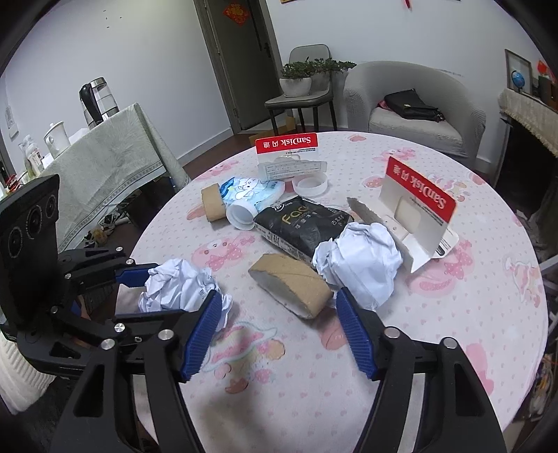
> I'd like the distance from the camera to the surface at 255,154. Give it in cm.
That's 35.1 cm.
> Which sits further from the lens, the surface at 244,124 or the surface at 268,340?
That would be the surface at 244,124.
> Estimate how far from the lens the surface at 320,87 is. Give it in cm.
125.5 cm, roughly.
